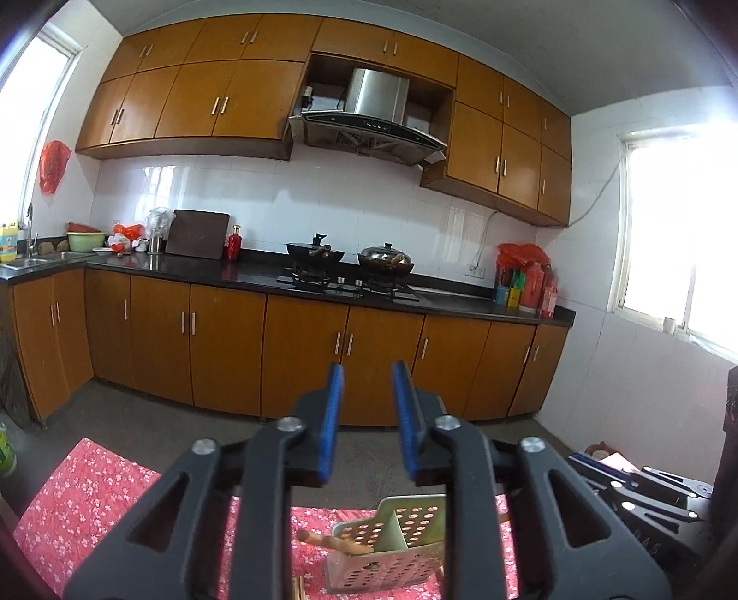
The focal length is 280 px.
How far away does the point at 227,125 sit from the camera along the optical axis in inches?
45.24

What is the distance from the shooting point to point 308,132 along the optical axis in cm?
137.8

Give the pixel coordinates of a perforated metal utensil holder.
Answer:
[392, 554]

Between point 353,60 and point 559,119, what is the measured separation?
161.5 cm

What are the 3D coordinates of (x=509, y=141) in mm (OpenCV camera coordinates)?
(921, -1041, 1465)

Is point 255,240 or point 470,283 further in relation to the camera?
point 470,283

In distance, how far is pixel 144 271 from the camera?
1.047 meters

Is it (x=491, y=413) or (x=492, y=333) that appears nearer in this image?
(x=492, y=333)

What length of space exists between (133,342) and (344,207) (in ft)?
4.869

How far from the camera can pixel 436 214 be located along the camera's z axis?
185.5 centimetres

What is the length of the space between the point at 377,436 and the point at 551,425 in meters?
1.291

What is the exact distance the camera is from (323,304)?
1.259 metres

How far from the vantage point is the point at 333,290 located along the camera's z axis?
4.345 ft

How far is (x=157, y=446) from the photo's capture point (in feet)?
2.994

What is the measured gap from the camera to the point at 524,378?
5.277 feet

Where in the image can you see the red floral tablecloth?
[78,498]

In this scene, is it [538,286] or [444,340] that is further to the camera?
[538,286]

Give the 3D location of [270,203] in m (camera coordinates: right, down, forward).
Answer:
(-0.610, -0.612, 1.632)

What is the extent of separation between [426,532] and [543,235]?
2.346 m
